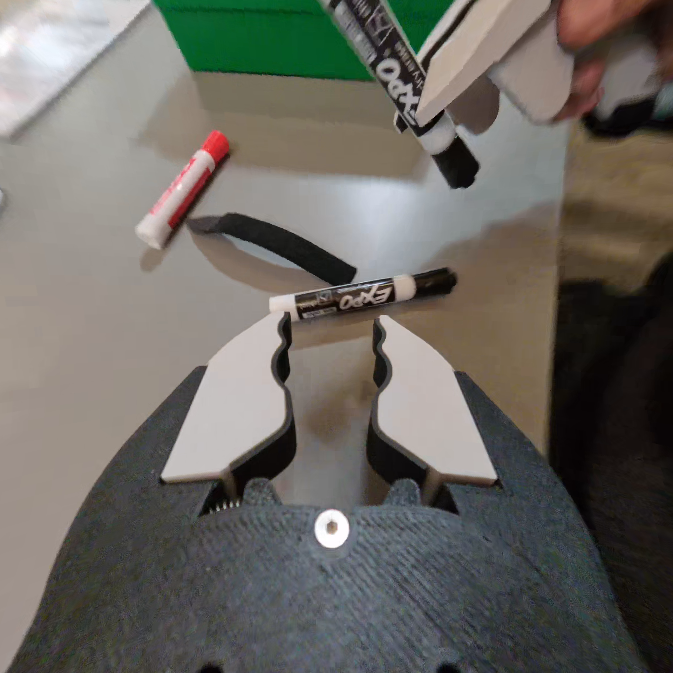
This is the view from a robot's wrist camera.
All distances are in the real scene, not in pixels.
How far is point (x=42, y=195) away from point (x=575, y=286)? -> around 493 mm
How distant is point (x=16, y=640) from point (x=445, y=348)? -> around 276 mm
How long would a straight line from point (x=91, y=473) to point (x=360, y=320) be? -> around 189 mm
